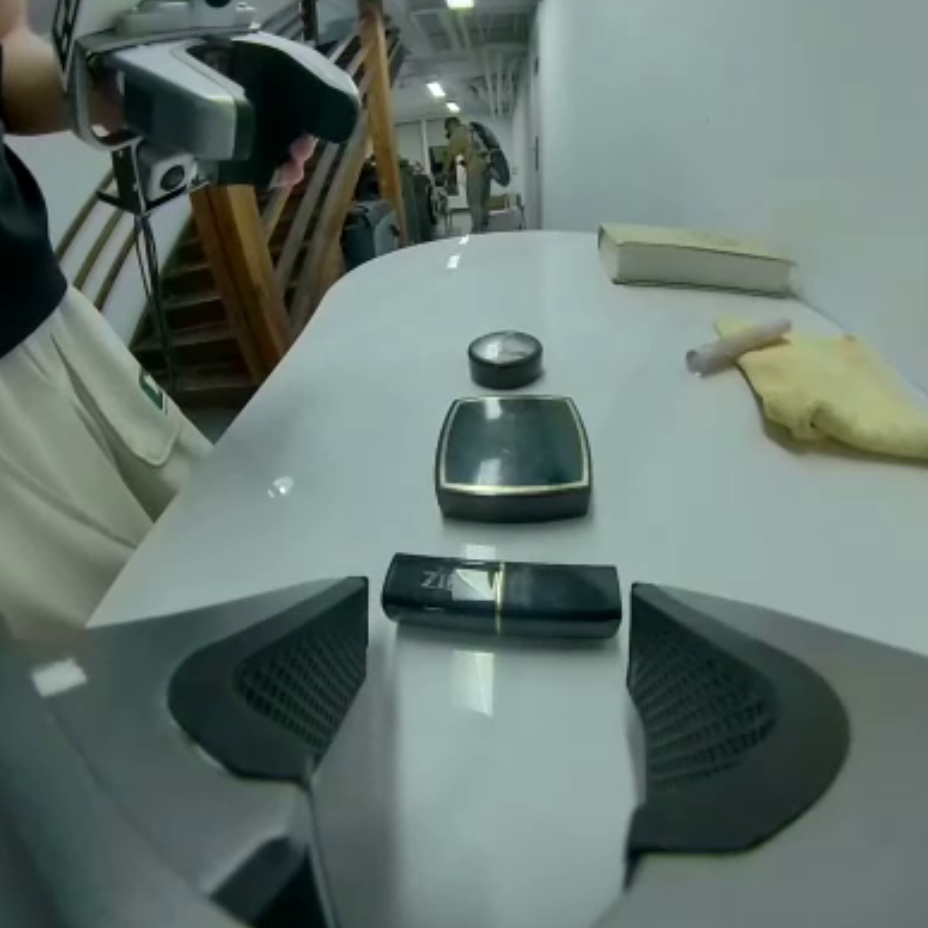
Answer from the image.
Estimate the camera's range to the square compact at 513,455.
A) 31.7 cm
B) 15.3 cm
B
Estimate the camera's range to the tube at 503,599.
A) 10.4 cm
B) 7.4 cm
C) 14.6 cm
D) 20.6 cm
A
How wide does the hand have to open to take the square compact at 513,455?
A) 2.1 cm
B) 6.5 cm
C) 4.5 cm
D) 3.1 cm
B
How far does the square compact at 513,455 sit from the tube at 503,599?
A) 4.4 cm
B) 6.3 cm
B
